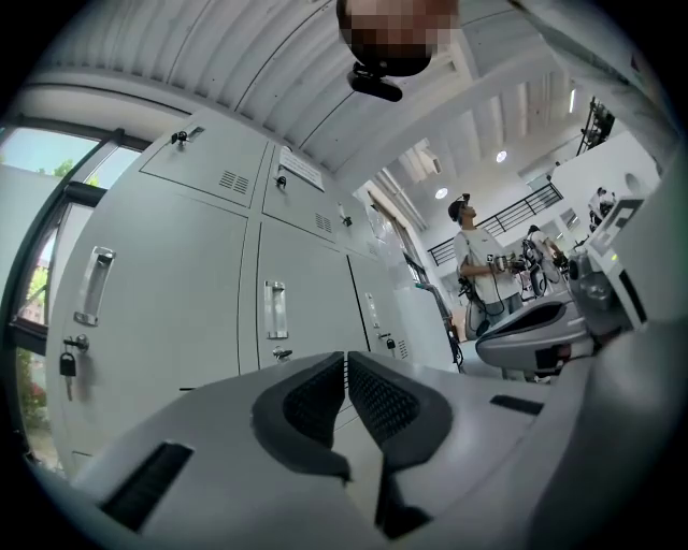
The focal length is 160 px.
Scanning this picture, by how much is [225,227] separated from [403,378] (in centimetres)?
34.5

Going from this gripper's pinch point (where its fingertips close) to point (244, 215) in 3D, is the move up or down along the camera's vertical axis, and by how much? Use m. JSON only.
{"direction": "up", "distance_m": 0.177}

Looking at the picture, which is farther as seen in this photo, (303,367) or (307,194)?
(307,194)

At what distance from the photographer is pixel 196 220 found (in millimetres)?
218

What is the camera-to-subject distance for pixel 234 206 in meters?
0.288

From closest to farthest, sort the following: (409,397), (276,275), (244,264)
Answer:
(409,397) → (244,264) → (276,275)

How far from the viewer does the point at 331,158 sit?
161.3 cm

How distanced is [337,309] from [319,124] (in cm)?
178.4

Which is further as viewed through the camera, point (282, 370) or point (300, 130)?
point (300, 130)

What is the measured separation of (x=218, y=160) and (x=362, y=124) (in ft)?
5.466

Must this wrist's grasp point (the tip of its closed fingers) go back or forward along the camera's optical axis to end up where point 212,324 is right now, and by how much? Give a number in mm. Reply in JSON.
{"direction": "forward", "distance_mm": 81}

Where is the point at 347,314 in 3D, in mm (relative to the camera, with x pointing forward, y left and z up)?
(426, -9, -109)

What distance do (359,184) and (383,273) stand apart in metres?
1.452

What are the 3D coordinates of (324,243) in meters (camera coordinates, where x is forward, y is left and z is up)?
(0.473, 0.060, 0.091)

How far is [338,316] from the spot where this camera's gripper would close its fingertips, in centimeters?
29.2

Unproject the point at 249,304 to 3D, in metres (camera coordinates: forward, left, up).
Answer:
(0.248, 0.158, -0.052)

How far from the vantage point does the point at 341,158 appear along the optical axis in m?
1.627

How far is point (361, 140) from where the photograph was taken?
1.449 meters

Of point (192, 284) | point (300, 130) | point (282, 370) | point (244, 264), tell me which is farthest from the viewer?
point (300, 130)

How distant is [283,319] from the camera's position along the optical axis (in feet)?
0.930

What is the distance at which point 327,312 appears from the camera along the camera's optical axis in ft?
1.231

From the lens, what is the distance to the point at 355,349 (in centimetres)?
39.4

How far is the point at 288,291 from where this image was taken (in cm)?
31.8

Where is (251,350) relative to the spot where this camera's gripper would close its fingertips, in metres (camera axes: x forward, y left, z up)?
(0.108, 0.153, -0.067)

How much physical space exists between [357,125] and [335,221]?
1501mm

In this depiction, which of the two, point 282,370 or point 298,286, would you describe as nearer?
point 282,370

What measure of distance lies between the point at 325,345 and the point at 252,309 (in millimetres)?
169
